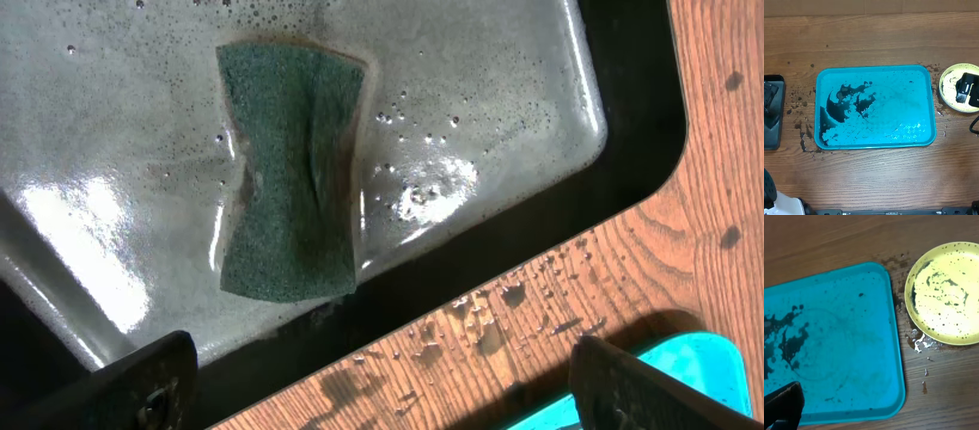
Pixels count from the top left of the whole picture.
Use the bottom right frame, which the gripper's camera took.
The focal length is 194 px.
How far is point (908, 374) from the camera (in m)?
0.36
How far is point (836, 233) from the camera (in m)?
0.45
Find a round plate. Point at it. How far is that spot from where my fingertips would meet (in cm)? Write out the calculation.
Where the fingertips would meet: pixel (894, 392), depth ≈ 9.5 cm
Round plate: pixel (961, 292), depth ≈ 34.5 cm
Ahead = object depth - fingertip depth = 34.5 - 9.5 = 25.0 cm
Right of the fingertips ≈ 11.9 cm
Down from the fingertips ≈ -8.6 cm
Total distance = √(ahead² + right² + down²) = √(25.0² + 11.9² + (-8.6)²) = 29.0 cm
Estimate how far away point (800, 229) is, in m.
0.47
